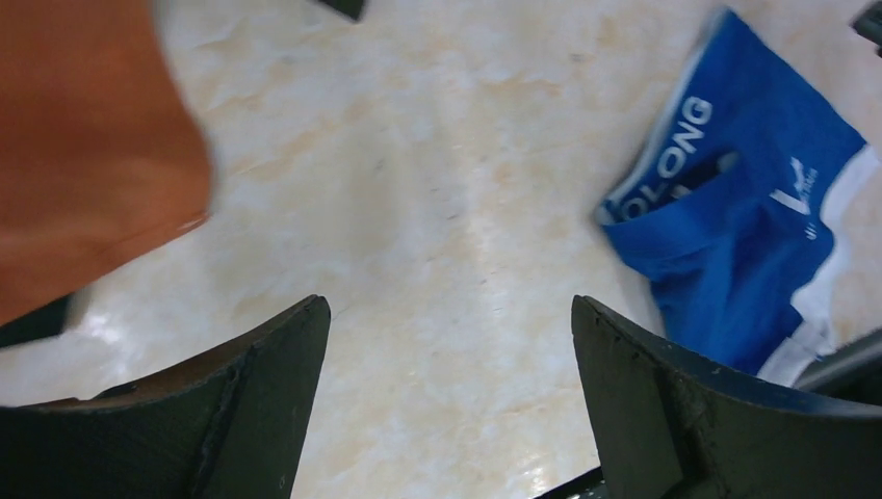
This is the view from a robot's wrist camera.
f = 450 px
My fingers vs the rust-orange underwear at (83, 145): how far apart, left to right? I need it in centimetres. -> Left 14.8 centimeters
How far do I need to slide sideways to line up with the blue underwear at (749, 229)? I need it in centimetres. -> Right 20.6 centimeters
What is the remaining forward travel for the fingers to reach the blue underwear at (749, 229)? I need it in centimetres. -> 12.6 centimeters
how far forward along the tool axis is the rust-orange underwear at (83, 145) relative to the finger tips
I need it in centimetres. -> 6.7 centimeters
